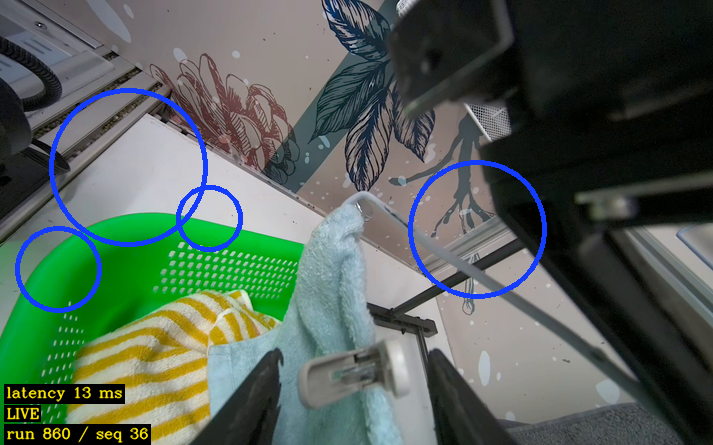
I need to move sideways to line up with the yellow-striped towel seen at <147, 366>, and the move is 14.3 cm left.
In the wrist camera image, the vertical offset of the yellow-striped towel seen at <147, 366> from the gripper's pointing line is 7.2 cm down.
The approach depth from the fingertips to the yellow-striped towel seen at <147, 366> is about 4.7 cm.
